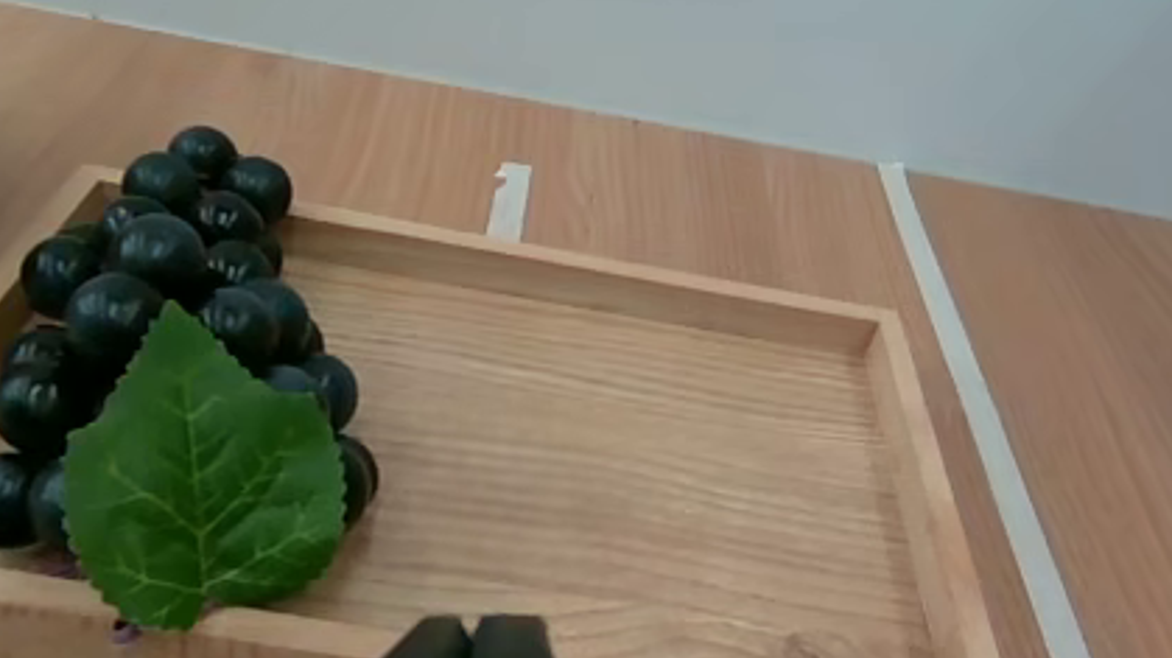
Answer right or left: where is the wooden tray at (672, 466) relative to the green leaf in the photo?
right
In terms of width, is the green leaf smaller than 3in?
Yes
